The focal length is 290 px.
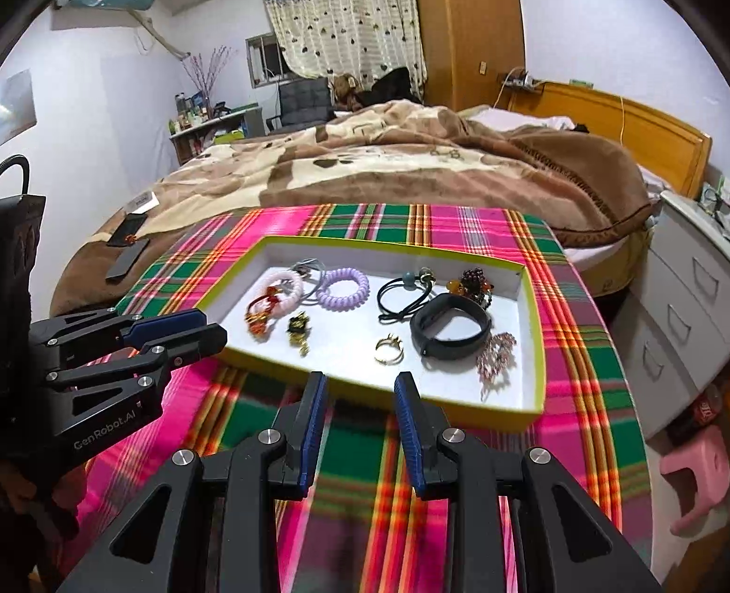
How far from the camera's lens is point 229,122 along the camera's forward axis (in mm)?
1926

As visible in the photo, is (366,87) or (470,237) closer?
(470,237)

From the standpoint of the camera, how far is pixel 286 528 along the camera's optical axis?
0.407 ft

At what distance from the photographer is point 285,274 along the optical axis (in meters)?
0.286

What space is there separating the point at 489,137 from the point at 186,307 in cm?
111.5

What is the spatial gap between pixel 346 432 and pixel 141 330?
146 mm

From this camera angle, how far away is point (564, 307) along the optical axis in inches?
9.39

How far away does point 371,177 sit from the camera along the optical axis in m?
0.677

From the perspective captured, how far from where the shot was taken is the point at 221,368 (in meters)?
0.218

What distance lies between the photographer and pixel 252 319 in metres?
0.243

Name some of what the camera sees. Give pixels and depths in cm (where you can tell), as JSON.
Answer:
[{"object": "pink-and-green plaid cloth", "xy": [460, 228], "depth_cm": 36.1}, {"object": "pink crystal hair clip", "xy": [496, 355], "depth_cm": 19.6}, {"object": "dark red-and-amber beaded bracelet", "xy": [471, 287]}]

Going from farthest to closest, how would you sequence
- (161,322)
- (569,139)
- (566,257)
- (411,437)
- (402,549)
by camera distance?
(569,139) > (566,257) > (161,322) > (402,549) > (411,437)

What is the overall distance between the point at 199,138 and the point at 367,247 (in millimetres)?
2591

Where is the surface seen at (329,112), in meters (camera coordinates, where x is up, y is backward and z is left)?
(1.529, -2.038, 0.282)

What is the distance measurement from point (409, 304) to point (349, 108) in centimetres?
239.3

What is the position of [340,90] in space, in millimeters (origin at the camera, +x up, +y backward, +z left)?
(1737, -1985, 190)

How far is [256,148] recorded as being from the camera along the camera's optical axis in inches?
47.56

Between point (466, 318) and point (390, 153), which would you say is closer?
point (466, 318)
